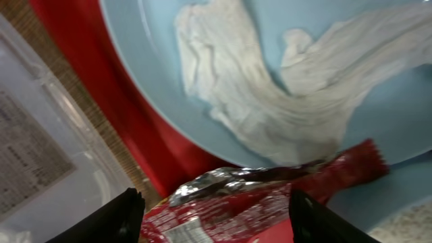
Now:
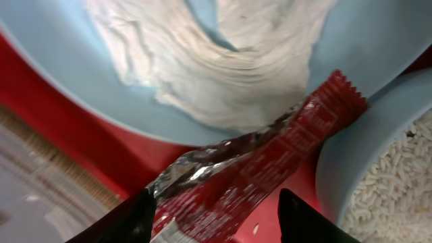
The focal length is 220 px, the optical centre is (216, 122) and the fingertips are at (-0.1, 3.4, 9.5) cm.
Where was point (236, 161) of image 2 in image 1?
[267, 185]
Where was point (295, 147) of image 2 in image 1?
[320, 188]
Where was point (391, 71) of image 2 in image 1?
[414, 150]
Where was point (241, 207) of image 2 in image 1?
[260, 223]
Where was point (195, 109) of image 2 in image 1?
[240, 132]
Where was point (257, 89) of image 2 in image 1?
[298, 131]
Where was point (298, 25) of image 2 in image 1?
[349, 91]
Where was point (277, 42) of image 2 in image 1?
[326, 98]
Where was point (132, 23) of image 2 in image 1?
[209, 47]
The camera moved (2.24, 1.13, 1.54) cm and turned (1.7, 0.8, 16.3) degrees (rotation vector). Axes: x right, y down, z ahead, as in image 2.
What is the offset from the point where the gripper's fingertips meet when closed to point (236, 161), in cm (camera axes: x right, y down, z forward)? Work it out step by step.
Same point in image 1: (267, 185)
Lens distortion: small
Without the rotation = (267, 185) rotated by (-1.7, -0.8, -16.3) degrees = (281, 175)
Parallax in x = 281 - 236 = 45 px
Pixels from centre = 281 - 216 = 65 px
Depth = (focal length × move right - pixels from centre × move ahead) / parallax = (220 × 2.24 - 65 × 1.54) / 45 = (492.8 - 100.1) / 45 = 392.7 / 45 = 8.7 cm
Right of the camera = (x - centre x) × depth / focal length = (236 - 216) × 8.7 / 220 = 0.8 cm
Down from the camera = (y - centre y) × depth / focal length = (161 - 122) × 8.7 / 220 = 1.5 cm
From the fingertips = (right, down, depth) - fingertips = (0.8, 1.5, 8.7) - (-0.1, 3.4, 9.5) = (0.9, -1.9, -0.8) cm
Would the fingertips close on that exact spot? no
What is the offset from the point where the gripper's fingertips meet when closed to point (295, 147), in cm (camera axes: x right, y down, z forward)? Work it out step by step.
Same point in image 1: (320, 188)
Lens distortion: small
Without the rotation = (320, 188) rotated by (-1.7, -0.8, -16.3) degrees = (332, 163)
Parallax in x = 332 - 295 = 37 px
Pixels from centre = 332 - 216 = 116 px
Depth = (focal length × move right - pixels from centre × move ahead) / parallax = (220 × 2.24 - 116 × 1.54) / 37 = (492.8 - 178.64) / 37 = 314.16 / 37 = 8.5 cm
Right of the camera = (x - centre x) × depth / focal length = (295 - 216) × 8.5 / 220 = 3.1 cm
Down from the camera = (y - centre y) × depth / focal length = (147 - 122) × 8.5 / 220 = 1.0 cm
From the fingertips = (right, down, depth) - fingertips = (3.1, 1.0, 8.5) - (-0.1, 3.4, 9.5) = (3.2, -2.4, -1.0) cm
Would the fingertips close on that exact spot? no
